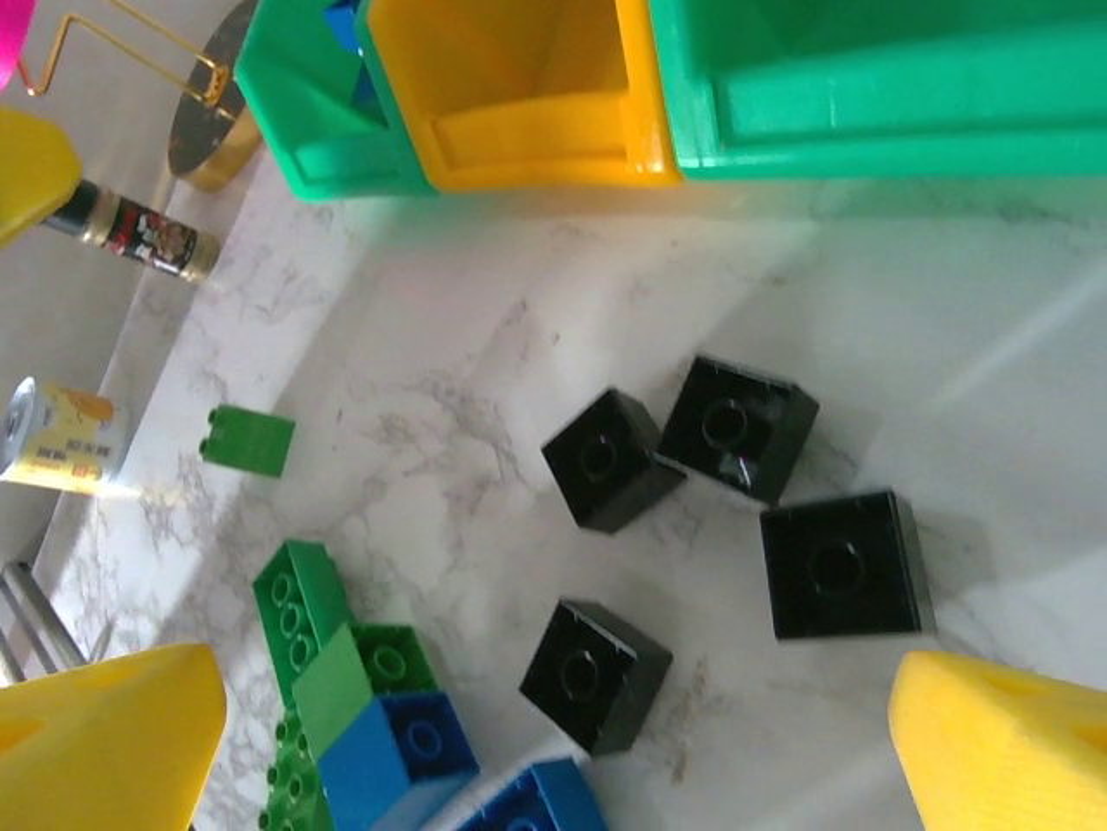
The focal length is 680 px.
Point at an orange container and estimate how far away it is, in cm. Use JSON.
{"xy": [578, 70], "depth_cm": 28.5}
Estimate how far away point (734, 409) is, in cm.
18.3
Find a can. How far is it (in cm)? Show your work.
Pixel: (63, 433)
Endpoints: (56, 489), (73, 390)
Span in pixels = √((73 − 56)² + (489 − 390)²) = 100 px
Actual span ≈ 7.2 cm
Distance = focal length × actual span / span in pixels = 680 × 7.2 / 100 = 49.0 cm
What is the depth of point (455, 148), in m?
0.26
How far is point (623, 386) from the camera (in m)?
0.23
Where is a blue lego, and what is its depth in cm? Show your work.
Pixel: (402, 760)
Endpoints: (324, 783), (467, 742)
Span in pixels = √((467 − 324)² + (783 − 742)²) = 149 px
Actual span ≈ 4.9 cm
Distance = focal length × actual span / span in pixels = 680 × 4.9 / 149 = 22.4 cm
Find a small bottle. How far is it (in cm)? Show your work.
Pixel: (101, 217)
Endpoints: (123, 255), (145, 206)
Span in pixels = √((145 − 123)² + (255 − 206)²) = 54 px
Actual span ≈ 3.6 cm
Distance = focal length × actual span / span in pixels = 680 × 3.6 / 54 = 45.3 cm
